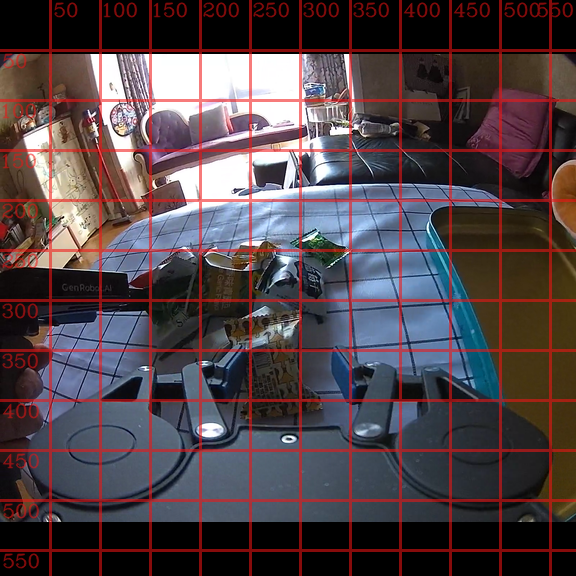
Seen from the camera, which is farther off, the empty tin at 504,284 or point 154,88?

Point 154,88.

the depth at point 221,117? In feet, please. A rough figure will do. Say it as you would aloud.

Seven feet.

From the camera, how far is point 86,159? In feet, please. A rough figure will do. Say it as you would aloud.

Six feet.

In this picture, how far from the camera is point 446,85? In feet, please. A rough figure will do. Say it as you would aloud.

Five feet.

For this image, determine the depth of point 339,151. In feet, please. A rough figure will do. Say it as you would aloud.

Five feet.

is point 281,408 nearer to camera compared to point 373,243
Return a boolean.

True

